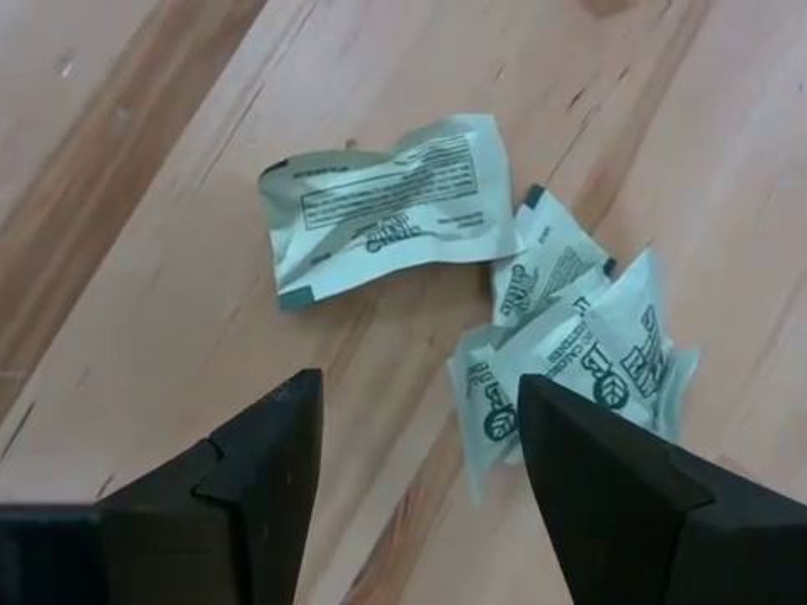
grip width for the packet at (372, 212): 0.028 meters
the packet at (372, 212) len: 0.061 meters
